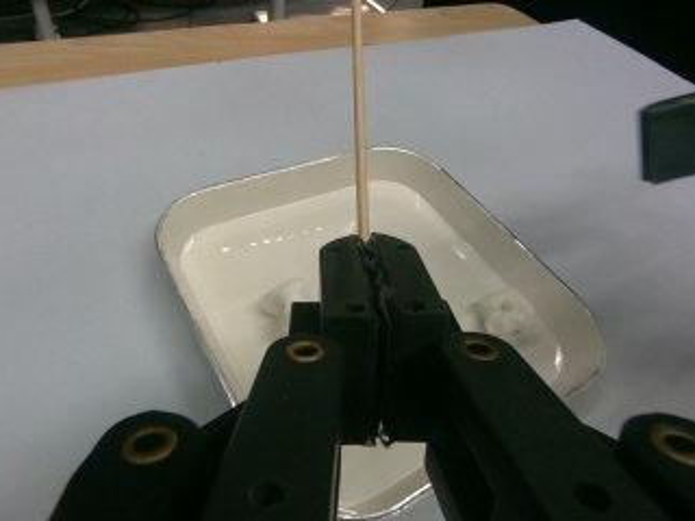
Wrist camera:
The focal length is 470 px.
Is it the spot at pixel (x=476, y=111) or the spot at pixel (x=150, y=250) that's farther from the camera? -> spot at pixel (x=476, y=111)
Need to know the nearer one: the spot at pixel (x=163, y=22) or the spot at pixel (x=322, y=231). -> spot at pixel (x=322, y=231)
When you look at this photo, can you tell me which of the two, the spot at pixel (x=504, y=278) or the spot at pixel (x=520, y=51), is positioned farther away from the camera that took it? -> spot at pixel (x=520, y=51)
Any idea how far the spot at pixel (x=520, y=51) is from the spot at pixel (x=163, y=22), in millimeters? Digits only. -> 1545
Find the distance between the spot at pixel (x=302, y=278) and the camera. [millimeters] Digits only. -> 205
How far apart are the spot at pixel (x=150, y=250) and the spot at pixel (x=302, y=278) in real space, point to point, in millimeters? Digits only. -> 69
